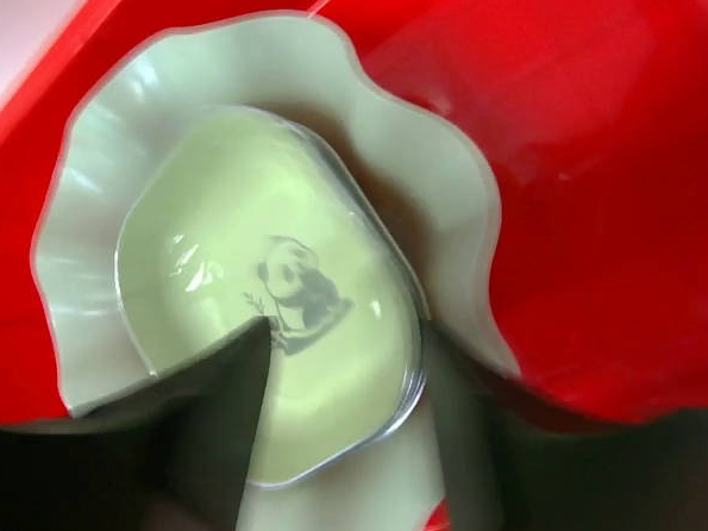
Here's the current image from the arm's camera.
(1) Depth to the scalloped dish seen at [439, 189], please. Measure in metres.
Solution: 0.149 metres from the camera.
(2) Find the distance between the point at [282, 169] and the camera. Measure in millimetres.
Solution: I'd say 187 millimetres.
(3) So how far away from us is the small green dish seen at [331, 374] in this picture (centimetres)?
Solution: Maybe 19.1 centimetres.
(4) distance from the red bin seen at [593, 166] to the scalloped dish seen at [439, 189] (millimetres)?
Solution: I'd say 75 millimetres.
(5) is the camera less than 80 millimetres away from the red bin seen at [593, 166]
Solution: No
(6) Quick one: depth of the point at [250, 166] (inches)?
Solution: It's roughly 7.7 inches from the lens.
